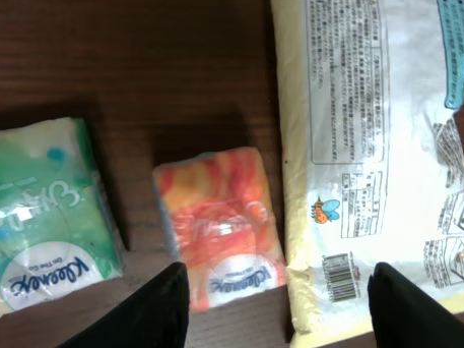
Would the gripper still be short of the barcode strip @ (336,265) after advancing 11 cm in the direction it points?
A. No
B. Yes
A
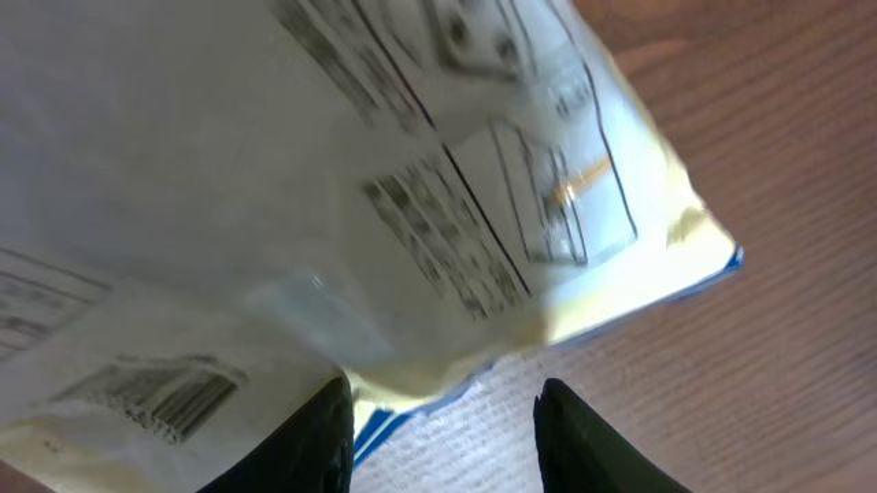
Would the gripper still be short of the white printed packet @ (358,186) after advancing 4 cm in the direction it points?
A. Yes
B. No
B
